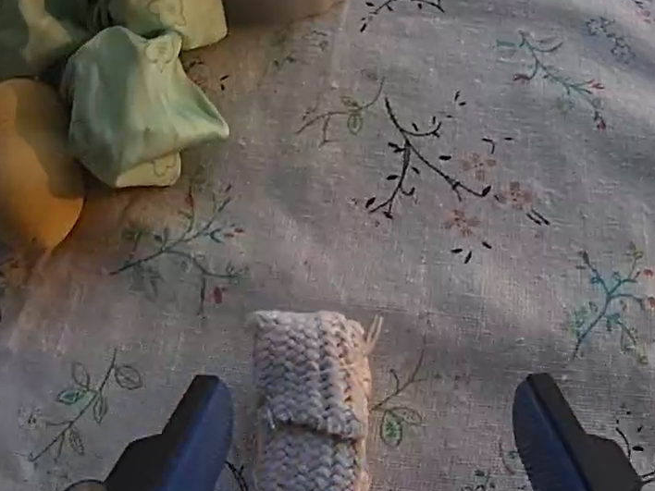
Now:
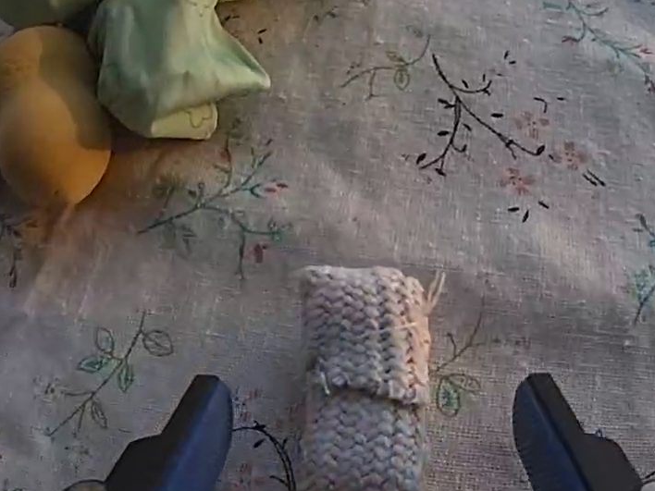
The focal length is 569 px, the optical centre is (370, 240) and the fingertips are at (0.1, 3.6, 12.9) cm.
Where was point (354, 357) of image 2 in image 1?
[297, 395]
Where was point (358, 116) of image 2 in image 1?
[312, 162]
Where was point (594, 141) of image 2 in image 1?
[539, 180]
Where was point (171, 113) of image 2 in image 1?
[135, 165]
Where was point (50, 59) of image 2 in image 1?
[24, 113]
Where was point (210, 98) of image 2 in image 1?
[172, 149]
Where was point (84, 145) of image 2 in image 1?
[57, 195]
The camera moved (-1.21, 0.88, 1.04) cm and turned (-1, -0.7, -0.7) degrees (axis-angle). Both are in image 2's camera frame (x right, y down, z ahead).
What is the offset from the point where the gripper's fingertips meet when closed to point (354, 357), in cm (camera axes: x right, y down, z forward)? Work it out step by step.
Match in image 1: (297, 395)
Lens distortion: small
With the camera's turn undone = (297, 395) rotated by (1, 0.7, 0.7) degrees = (303, 383)
Parallax in x = 303 - 354 = -51 px
Pixels from centre = 303 - 370 = -67 px
Depth = (focal length * move right - pixels from centre * move ahead) / parallax = (569 * (-1.21) - (-67) * 1.04) / (-51) = (-688.49 - (-69.68)) / (-51) = -618.81 / (-51) = 12.1 cm
Right of the camera = (x - centre x) * depth / focal length = (354 - 370) * 12.1 / 569 = -0.3 cm
Down from the camera = (y - centre y) * depth / focal length = (357 - 240) * 12.1 / 569 = 2.5 cm
Offset = (right, down, depth) - fingertips = (-0.3, 2.5, 12.1) - (0.1, 3.6, 12.9) = (-0.4, -1.1, -0.8) cm
Is that point where the fingertips would close? maybe
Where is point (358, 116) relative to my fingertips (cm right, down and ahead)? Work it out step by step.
Match in image 1: (312, 162)
Lens distortion: small
With the camera's turn undone = (312, 162) rotated by (1, 0.7, 0.7) degrees = (320, 151)
Parallax in x = 320 - 358 = -38 px
Pixels from centre = 320 - 370 = -50 px
Depth = (focal length * move right - pixels from centre * move ahead) / parallax = (569 * (-1.21) - (-50) * 1.04) / (-38) = (-688.49 - (-52)) / (-38) = -636.49 / (-38) = 16.7 cm
Right of the camera = (x - centre x) * depth / focal length = (358 - 370) * 16.7 / 569 = -0.4 cm
Down from the camera = (y - centre y) * depth / focal length = (116 - 240) * 16.7 / 569 = -3.6 cm
Offset = (right, down, depth) - fingertips = (-0.4, -3.6, 16.7) - (0.1, 3.6, 12.9) = (-0.5, -7.2, 3.8) cm
Is that point where the fingertips would close? no
